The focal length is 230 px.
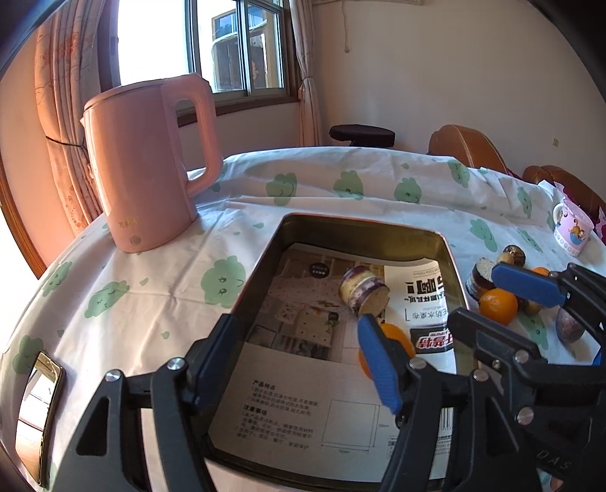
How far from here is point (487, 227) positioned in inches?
10.16

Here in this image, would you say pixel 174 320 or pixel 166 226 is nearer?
pixel 174 320

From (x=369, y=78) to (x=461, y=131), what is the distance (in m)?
1.289

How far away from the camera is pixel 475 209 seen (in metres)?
0.290

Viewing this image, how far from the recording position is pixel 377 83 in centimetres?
171.3

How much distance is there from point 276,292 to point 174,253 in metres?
0.142

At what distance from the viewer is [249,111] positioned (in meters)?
1.347

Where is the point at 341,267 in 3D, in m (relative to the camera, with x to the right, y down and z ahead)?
(0.042, 0.008, 0.214)

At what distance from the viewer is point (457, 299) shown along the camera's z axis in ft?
0.450

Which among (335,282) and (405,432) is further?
(335,282)

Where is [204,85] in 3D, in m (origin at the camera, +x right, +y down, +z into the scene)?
(-0.109, -0.206, 0.201)

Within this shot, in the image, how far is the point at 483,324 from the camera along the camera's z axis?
0.078m

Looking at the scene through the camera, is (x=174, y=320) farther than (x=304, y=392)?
Yes

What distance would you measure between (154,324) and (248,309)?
0.095 m

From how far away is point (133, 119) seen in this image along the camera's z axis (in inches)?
6.90

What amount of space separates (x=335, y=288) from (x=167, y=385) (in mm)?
158

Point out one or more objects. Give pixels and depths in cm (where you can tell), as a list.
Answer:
- pink kettle (148, 167): 21.8 cm
- phone (38, 413)
- patterned mug (570, 227)
- cut dark fruit (479, 276): 16.4 cm
- dark purple fruit (570, 326)
- orange (396, 337)

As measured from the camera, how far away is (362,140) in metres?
1.727
